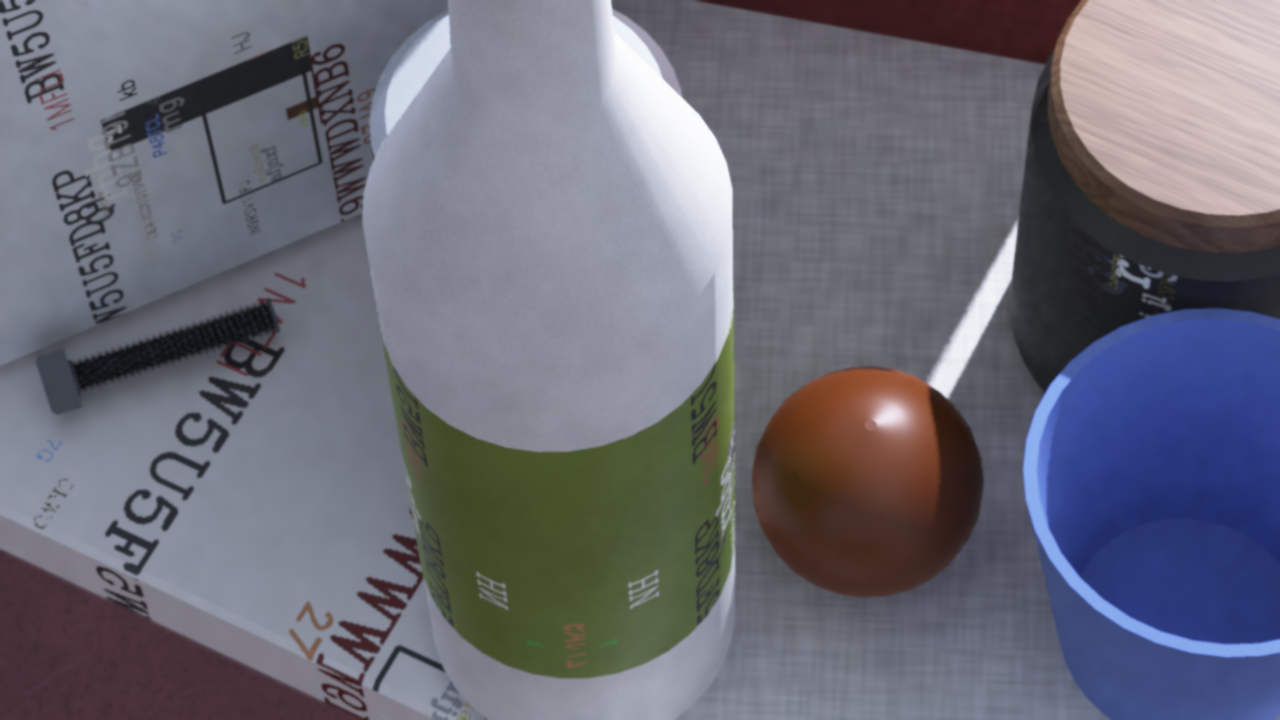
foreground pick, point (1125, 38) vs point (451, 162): point (451, 162)
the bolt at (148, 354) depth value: 36.6 in
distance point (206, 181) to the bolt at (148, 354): 2.0 in
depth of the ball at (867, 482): 33.6 in
